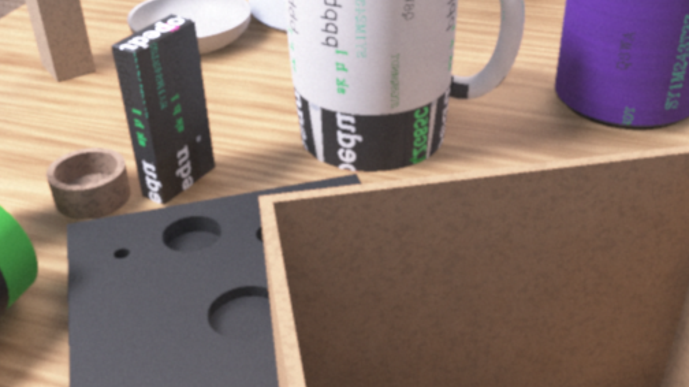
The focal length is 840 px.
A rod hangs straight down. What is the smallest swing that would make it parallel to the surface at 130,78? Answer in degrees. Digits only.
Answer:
0
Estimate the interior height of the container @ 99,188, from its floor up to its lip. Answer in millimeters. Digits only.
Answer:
11
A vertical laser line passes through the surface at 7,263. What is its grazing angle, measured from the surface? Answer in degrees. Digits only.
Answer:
12
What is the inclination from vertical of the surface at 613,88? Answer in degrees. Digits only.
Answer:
0
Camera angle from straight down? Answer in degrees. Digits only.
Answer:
55
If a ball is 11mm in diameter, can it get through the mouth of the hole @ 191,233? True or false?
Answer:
True.
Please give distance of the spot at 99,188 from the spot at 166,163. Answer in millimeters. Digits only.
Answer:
27
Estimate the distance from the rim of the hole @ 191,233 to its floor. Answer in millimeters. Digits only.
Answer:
7
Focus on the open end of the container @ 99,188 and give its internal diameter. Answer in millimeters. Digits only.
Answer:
25
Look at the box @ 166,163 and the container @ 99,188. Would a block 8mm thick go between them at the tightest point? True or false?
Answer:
False.
